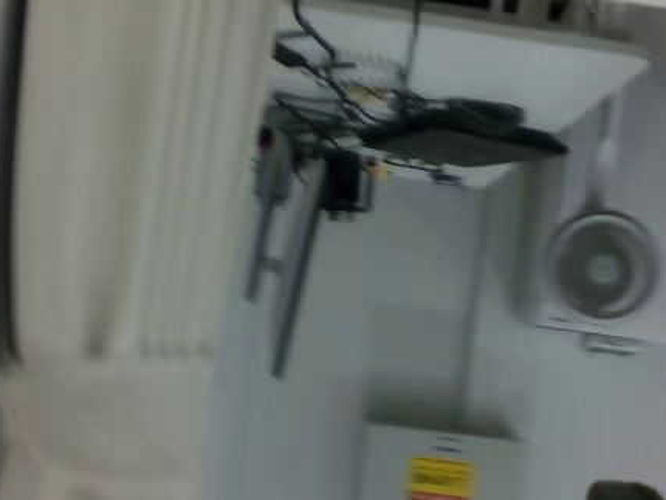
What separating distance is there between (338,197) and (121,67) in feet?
2.670

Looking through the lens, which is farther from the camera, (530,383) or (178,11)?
(530,383)

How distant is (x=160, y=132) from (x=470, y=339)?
1.076 metres

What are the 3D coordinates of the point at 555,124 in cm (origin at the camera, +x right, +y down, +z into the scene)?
(25.3, -14.3, 108.7)

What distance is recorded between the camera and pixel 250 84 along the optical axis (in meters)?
0.640

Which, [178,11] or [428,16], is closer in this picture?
[178,11]

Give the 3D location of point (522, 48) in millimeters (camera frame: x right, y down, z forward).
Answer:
(165, -175, 831)

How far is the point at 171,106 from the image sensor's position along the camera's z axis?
2.000 feet

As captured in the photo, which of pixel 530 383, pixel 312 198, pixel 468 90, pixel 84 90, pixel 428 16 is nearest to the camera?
pixel 84 90

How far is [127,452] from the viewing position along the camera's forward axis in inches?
24.22

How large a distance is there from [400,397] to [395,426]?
52mm

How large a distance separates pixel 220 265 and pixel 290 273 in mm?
768

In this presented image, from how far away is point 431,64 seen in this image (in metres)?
0.924

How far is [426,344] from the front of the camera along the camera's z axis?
1.617m

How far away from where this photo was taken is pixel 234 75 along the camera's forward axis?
2.083 ft

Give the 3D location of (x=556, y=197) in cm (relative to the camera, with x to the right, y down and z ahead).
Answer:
(36.0, -8.4, 152.6)

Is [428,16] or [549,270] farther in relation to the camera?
[549,270]

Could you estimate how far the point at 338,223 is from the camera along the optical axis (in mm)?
1614

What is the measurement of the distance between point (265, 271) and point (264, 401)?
0.789 ft

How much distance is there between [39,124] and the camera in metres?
0.592

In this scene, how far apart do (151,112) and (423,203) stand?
1057 millimetres

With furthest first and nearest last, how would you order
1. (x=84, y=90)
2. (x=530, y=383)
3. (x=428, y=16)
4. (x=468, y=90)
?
(x=530, y=383), (x=468, y=90), (x=428, y=16), (x=84, y=90)

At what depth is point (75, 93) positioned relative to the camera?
1.940ft
